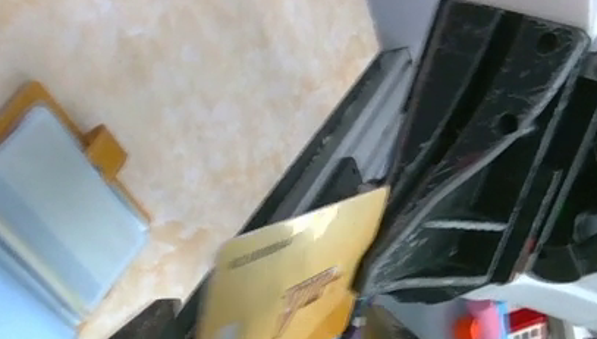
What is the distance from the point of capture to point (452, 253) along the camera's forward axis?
0.824 feet

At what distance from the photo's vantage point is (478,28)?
249 millimetres

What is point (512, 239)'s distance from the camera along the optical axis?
0.250 meters

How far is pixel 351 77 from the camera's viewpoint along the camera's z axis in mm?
627

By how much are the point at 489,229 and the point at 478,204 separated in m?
0.010

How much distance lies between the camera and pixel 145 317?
0.126 metres

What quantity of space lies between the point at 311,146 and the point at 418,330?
0.972 feet

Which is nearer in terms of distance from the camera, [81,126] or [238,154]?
[81,126]

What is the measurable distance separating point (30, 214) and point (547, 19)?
0.773ft

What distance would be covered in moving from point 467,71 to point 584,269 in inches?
7.17

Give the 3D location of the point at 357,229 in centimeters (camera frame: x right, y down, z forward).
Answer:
(1.8, 1.9, 19.3)

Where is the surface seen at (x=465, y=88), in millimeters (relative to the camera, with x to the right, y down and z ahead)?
(62, -29, 243)

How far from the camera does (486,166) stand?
0.792ft

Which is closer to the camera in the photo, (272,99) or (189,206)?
(189,206)

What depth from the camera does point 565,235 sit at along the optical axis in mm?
342

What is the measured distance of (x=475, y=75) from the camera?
246 millimetres

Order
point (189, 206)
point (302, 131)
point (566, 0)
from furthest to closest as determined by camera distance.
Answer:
point (302, 131)
point (189, 206)
point (566, 0)

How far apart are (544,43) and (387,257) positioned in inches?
3.99

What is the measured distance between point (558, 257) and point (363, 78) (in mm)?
342

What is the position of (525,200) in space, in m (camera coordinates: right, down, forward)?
(0.087, 0.012, 0.247)

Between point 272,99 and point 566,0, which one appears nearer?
point 566,0

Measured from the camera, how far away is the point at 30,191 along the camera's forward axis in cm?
29.0

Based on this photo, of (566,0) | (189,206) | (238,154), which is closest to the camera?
(566,0)
